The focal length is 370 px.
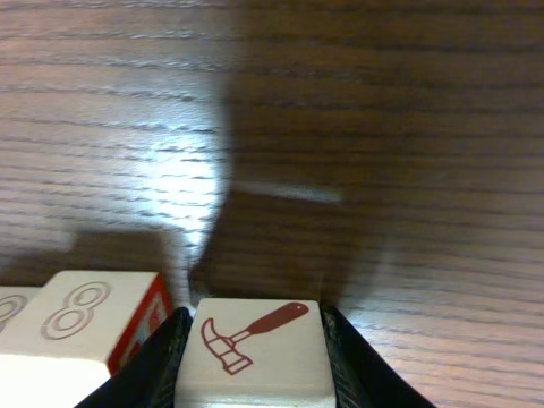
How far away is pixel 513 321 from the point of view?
9.2cm

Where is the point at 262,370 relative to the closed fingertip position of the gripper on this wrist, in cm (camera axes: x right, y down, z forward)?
(0.4, -0.1, -2.1)

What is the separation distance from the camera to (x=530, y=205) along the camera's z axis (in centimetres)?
7.7

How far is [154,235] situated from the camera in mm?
90

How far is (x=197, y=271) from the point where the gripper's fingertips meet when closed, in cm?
2.2

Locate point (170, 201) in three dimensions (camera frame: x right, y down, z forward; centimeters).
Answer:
(-2.4, -0.1, 8.5)

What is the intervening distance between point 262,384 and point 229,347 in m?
0.012

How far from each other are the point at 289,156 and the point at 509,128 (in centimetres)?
4.1

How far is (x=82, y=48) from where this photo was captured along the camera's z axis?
0.070m

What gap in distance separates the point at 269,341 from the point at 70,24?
0.077m

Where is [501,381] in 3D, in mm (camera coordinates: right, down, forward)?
(62, 48, 102)

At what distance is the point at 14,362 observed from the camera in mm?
76

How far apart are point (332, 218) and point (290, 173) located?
14 mm

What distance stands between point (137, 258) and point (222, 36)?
0.059 m

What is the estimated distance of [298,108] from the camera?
7.2 cm

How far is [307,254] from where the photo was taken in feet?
0.291

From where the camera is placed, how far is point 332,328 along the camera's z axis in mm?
81

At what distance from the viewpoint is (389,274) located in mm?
89

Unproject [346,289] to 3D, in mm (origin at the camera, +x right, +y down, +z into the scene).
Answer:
(18, 21, 93)

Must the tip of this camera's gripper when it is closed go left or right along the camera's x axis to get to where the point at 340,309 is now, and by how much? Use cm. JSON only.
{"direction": "right", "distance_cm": 2.4}

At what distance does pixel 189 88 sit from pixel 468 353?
9.5cm

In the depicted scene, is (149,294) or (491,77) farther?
(149,294)

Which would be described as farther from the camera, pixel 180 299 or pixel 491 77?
pixel 180 299
